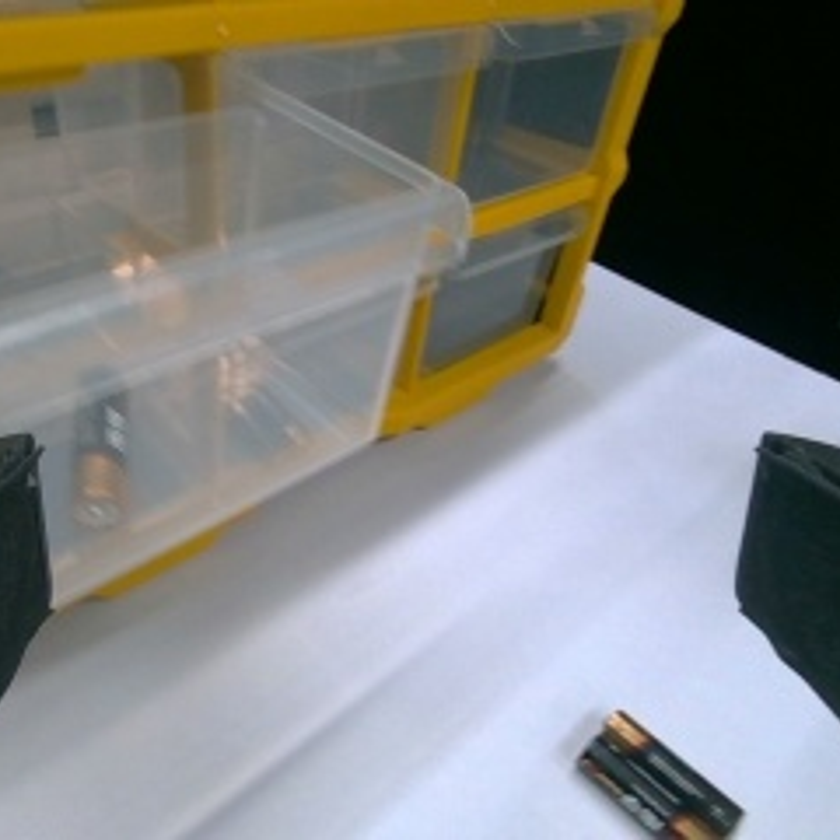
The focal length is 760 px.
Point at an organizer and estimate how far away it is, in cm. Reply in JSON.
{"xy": [134, 295], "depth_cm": 12.4}
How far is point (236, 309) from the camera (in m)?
0.138
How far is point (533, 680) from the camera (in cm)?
29.7
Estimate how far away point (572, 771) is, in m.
0.271
